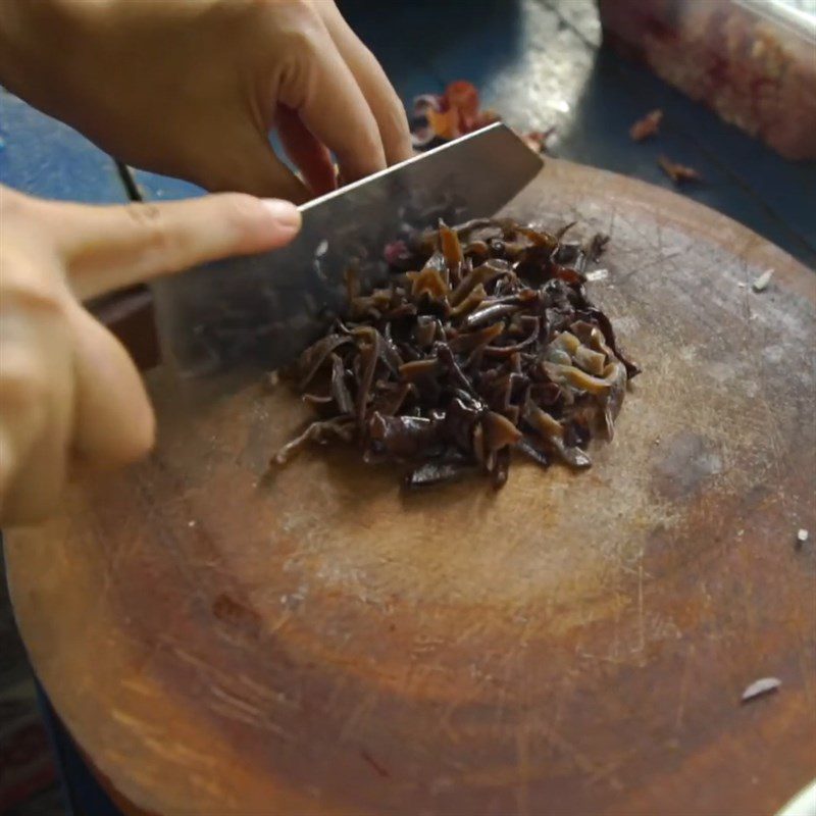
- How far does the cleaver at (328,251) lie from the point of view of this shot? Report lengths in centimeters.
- 54.4 centimeters
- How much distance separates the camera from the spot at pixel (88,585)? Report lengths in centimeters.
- 48.8 centimeters
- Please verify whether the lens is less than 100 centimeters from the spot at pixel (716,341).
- Yes
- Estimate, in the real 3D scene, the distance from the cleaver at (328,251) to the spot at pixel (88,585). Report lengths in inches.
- 6.1 inches
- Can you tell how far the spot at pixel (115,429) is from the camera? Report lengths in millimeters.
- 436 millimeters
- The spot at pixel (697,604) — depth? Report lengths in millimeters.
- 484 millimeters
